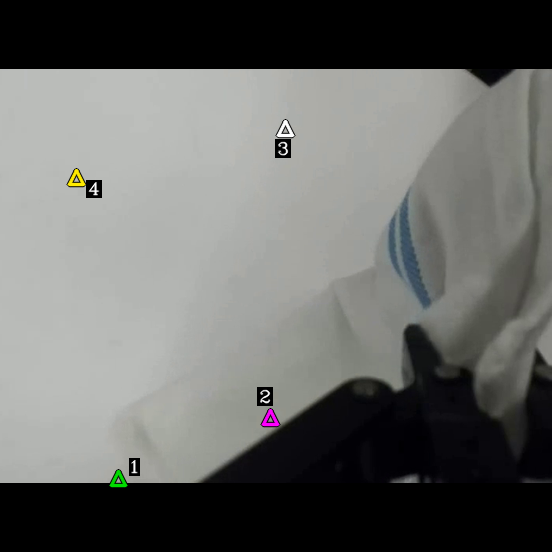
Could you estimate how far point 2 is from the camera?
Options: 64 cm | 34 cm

34 cm

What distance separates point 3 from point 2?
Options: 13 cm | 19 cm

19 cm

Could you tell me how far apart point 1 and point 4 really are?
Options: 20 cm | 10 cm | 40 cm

20 cm

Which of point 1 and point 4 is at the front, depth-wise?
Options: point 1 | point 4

point 1

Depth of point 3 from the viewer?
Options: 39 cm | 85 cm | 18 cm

39 cm

